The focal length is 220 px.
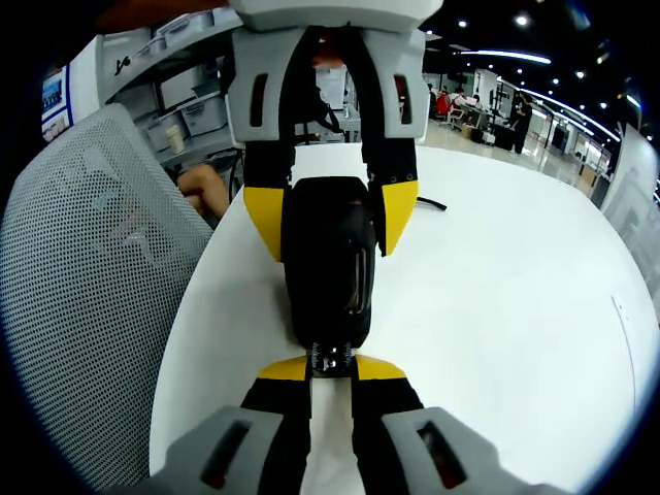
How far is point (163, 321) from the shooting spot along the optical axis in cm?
15.2

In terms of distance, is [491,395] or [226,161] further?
[226,161]

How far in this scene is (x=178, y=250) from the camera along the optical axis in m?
0.185

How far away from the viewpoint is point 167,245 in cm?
17.3

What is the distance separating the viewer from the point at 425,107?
0.083 meters

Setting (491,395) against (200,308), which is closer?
(491,395)

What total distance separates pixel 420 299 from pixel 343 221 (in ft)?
0.326

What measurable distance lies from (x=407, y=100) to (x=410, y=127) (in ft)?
0.047

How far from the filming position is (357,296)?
0.342ft

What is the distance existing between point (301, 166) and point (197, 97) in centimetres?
123.1

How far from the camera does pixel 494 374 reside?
10.4 centimetres

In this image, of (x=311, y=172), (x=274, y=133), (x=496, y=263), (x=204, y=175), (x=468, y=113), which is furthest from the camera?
(x=468, y=113)

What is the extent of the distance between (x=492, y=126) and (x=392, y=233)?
4953 millimetres

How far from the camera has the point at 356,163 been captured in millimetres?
337

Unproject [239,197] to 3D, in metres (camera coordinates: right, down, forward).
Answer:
(-0.130, -0.079, 0.274)

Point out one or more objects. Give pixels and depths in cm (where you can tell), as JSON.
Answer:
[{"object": "case", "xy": [327, 264], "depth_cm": 9.9}, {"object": "black cable", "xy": [427, 201]}]

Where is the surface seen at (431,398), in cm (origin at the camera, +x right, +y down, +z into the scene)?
(6.0, 8.8, 10.3)

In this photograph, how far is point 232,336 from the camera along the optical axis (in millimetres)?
137
